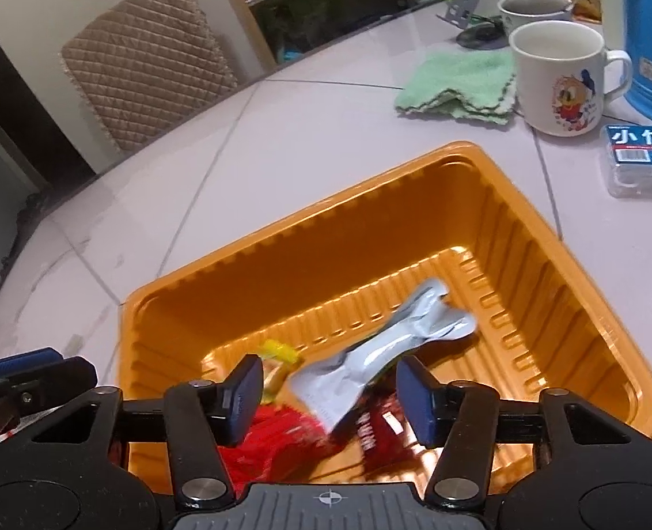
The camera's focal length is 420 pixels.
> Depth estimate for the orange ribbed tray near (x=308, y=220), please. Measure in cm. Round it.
28 cm
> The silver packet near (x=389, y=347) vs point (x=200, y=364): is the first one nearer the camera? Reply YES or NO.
YES
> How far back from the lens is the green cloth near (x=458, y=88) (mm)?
378 mm
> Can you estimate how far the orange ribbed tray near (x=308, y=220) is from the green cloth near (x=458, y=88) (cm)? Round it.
22 cm
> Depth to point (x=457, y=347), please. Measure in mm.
256 mm
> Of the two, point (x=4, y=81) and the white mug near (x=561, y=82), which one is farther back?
Point (x=4, y=81)
